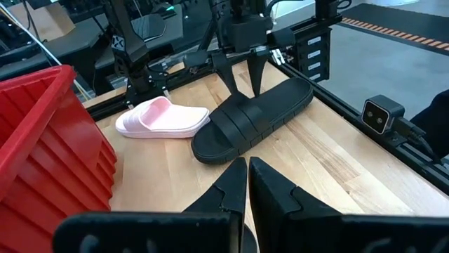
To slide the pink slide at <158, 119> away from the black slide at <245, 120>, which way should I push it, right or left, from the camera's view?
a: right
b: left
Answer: b
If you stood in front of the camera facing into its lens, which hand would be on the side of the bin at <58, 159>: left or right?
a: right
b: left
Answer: a
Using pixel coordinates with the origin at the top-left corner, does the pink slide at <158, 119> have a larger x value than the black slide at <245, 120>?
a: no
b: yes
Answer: a
